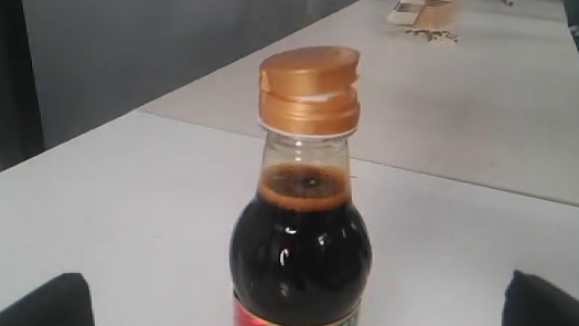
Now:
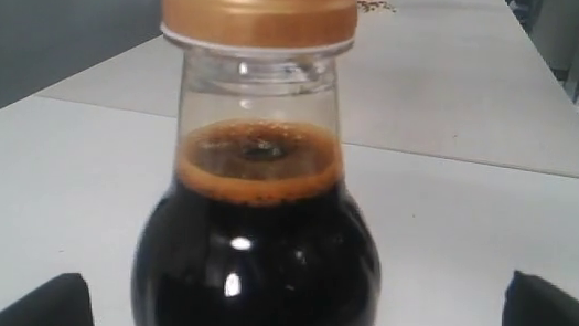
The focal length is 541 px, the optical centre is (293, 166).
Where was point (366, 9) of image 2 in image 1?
[429, 38]
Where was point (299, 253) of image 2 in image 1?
[320, 239]
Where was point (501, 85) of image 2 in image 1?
[546, 120]
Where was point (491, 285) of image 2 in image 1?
[497, 293]
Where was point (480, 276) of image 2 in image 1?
[489, 285]
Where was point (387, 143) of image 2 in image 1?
[429, 168]
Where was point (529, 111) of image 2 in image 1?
[568, 146]
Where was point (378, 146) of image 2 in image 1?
[421, 170]
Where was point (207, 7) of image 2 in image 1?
[281, 114]
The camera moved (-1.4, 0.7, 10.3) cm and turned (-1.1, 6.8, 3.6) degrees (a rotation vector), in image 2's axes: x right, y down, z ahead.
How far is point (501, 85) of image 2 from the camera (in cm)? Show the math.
In image 1: (546, 120)
Lens distortion: small
With the camera's turn undone = (546, 120) rotated by (1.1, -6.8, -3.6) degrees = (469, 99)
Parallax in x = 469 - 501 = -32 px
Pixels from centre = 469 - 293 = 176 px
Depth = (focal length · move right - pixels from centre · move ahead) / parallax = (541 · (-1.4) - 176 · 10.3) / (-32) = (-757.4 - 1812.8) / (-32) = -2570.2 / (-32) = 80.3 cm
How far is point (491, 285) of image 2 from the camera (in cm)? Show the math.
In image 1: (497, 293)
Lens distortion: small
With the camera's turn undone = (497, 293) rotated by (1.1, -6.8, -3.6) degrees = (433, 267)
Parallax in x = 433 - 491 = -58 px
Pixels from centre = 433 - 293 = 140 px
Depth = (focal length · move right - pixels from centre · move ahead) / parallax = (541 · (-1.4) - 140 · 10.3) / (-58) = (-757.4 - 1442) / (-58) = -2199.4 / (-58) = 37.9 cm
